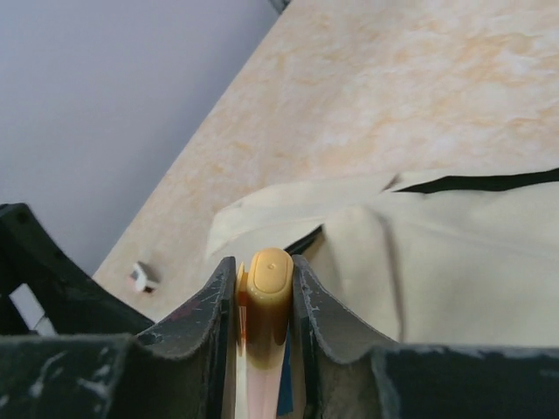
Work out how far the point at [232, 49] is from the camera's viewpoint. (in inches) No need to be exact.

About 30 inches.

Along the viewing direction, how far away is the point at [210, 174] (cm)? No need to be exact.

About 64 centimetres.

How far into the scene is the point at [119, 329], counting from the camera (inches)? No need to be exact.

About 9 inches.

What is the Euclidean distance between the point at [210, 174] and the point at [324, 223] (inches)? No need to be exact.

About 16 inches.

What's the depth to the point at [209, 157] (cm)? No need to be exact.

About 66 centimetres.

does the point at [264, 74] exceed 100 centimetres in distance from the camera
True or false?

False.

